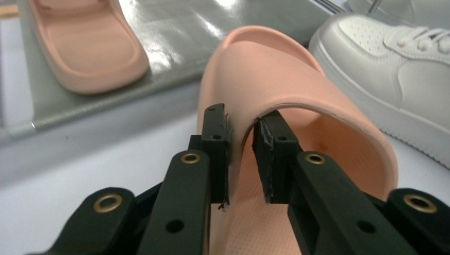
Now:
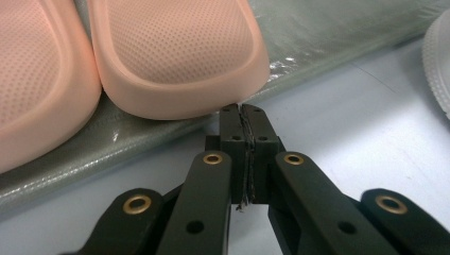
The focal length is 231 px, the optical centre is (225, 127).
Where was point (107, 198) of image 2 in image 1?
[153, 105]
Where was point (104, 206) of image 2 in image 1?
[152, 107]
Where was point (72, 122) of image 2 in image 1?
[140, 70]
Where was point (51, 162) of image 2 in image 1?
[128, 89]
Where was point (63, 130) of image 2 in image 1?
[137, 72]
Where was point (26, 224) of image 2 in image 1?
[119, 112]
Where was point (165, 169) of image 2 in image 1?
[178, 95]
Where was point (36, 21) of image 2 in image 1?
[120, 31]
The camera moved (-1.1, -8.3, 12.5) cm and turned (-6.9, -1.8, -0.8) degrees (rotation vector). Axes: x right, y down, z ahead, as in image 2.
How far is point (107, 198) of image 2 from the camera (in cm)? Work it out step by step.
In image 1: (153, 105)
Lens distortion: small
Without the rotation = (153, 105) rotated by (6.9, 1.8, 0.8) degrees = (160, 76)
Disparity in y = 76 - 198 = -122 px
Pixels from centre = 76 - 127 = -51 px
Depth = (focal length · move down - pixels from centre · move ahead) / disparity = (231 · (-8.3) - (-51) · 12.5) / (-122) = (-1917.3 - (-637.5)) / (-122) = -1279.8 / (-122) = 10.5 cm
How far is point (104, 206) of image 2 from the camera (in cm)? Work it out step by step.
In image 1: (152, 107)
Lens distortion: small
Without the rotation = (152, 107) rotated by (6.9, 1.8, 0.8) degrees = (159, 78)
Disparity in y = 78 - 206 = -128 px
Pixels from centre = 78 - 127 = -49 px
Depth = (focal length · move down - pixels from centre · move ahead) / disparity = (231 · (-8.3) - (-49) · 12.5) / (-128) = (-1917.3 - (-612.5)) / (-128) = -1304.8 / (-128) = 10.2 cm
